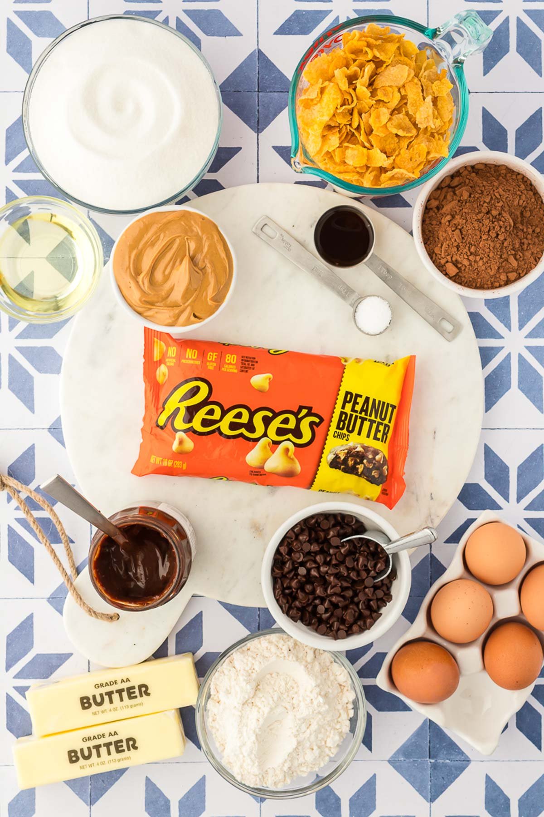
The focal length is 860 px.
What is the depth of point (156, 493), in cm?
61.8
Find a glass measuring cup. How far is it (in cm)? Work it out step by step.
Position in the image: (424, 36)
Endpoints: (292, 163), (483, 22)
Apparent size = sqrt((483 - 292)**2 + (163 - 22)**2) = 237 px
True size ~ 16.0 cm
Depth = focal length * true size / apparent size = 860 * 16.0 / 237 = 58.1 cm
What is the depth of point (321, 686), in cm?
58.9
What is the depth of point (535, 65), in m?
0.63
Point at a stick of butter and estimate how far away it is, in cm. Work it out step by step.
Position in the image: (113, 694)
Endpoints: (31, 711), (196, 676)
Apparent size = sqrt((196 - 31)**2 + (711 - 676)**2) = 169 px
True size ~ 12.1 cm
Depth = focal length * true size / apparent size = 860 * 12.1 / 169 = 61.6 cm
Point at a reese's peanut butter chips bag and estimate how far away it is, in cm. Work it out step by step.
Position in the image: (276, 416)
Endpoints: (147, 400), (406, 434)
Apparent size = sqrt((406 - 147)**2 + (434 - 400)**2) = 261 px
True size ~ 18.2 cm
Depth = focal length * true size / apparent size = 860 * 18.2 / 261 = 60.0 cm
